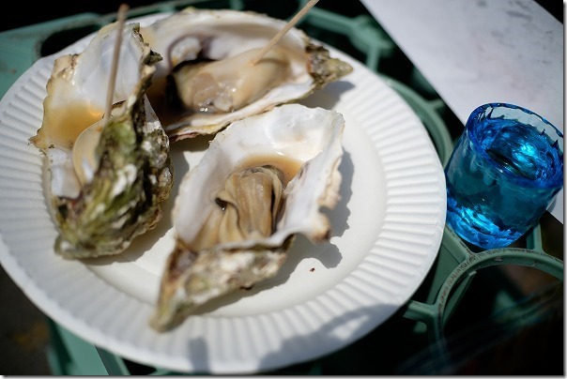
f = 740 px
A gripper closing on the oyster located at x=103, y=148 needs an opening of about 62 mm.
Based on the photo, the length of the oyster located at x=103, y=148 is estimated at 105 mm.
The blue drinking glass located at x=501, y=174 is approximately 55 mm in width.
The estimate for the length of the glass rim located at x=544, y=123 is 53 mm.
The camera's distance to the glass rim located at x=544, y=123 comes out to 373 mm.
